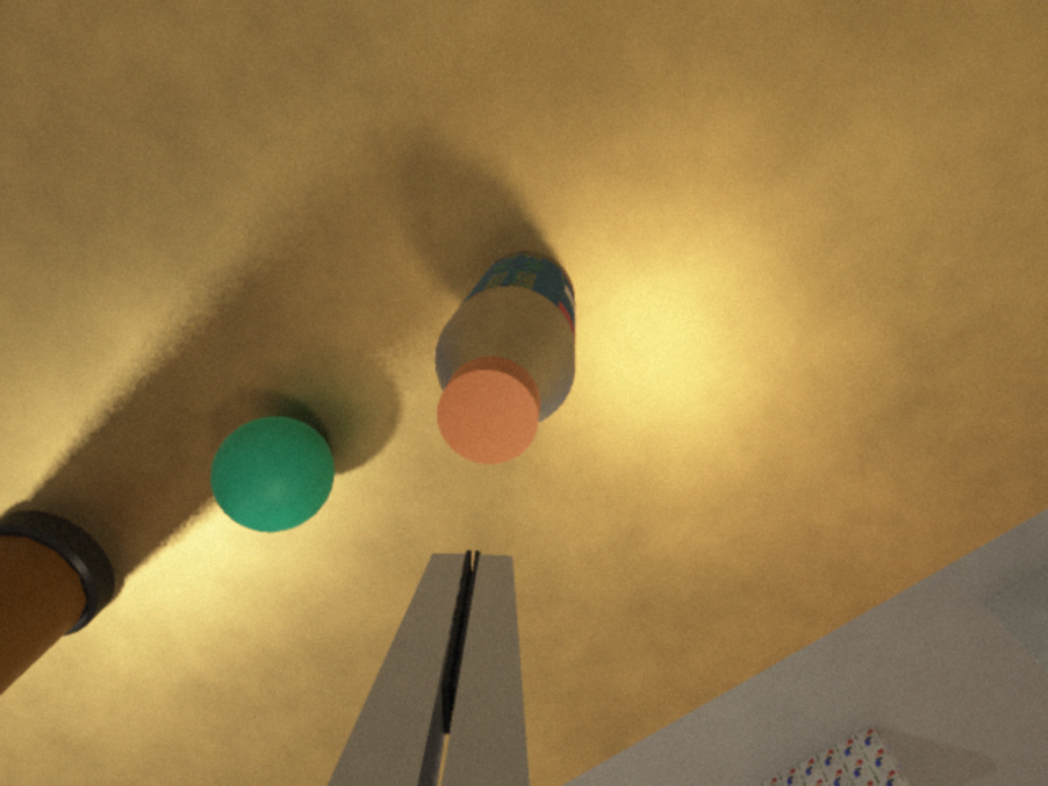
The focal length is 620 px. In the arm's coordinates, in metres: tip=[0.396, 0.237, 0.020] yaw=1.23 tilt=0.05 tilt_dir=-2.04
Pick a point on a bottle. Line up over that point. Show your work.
Bottle: at (506, 339)
Spot straight below the gripper: (510, 417)
Error right in the image ≈ -0.003 m
Error up in the image ≈ 0.016 m
Image right, in the arm's axes = (cos(yaw), sin(yaw)) = (cos(1.23), sin(1.23)) = (0.334, 0.942)
Image up, in the arm's axes = (-sin(yaw), cos(yaw)) = (-0.942, 0.334)
Move = error right × image right + error up × image up = -0.003 × (0.334, 0.942) + 0.016 × (-0.942, 0.334) = (-0.016, 0.003) m
New position = tip + move = (0.396, 0.237) + (-0.016, 0.003) = (0.380, 0.240) m
Length of the move = √((-0.016)² + 0.003²) = 0.016 m
Lined up before the move (within 0.02 m)? 0.016 < 0.02, so yes
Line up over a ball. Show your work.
Ball: at (272, 474)
Spot straight below the gripper: (510, 417)
Error right in the image ≈ -0.132 m
Error up in the image ≈ -0.083 m
Image right, in the arm's axes = (cos(yaw), sin(yaw)) = (cos(1.23), sin(1.23)) = (0.334, 0.942)
Image up, in the arm's axes = (-sin(yaw), cos(yaw)) = (-0.942, 0.334)
Move = error right × image right + error up × image up = -0.132 × (0.334, 0.942) + (-0.083) × (-0.942, 0.334) = (0.034, -0.152) m
New position = tip + move = (0.396, 0.237) + (0.034, -0.152) = (0.430, 0.085) m
Length of the move = √(0.034² + (-0.152)²) = 0.156 m
Lined up before the move (within 0.02 m)? 0.156 ≥ 0.02, so no
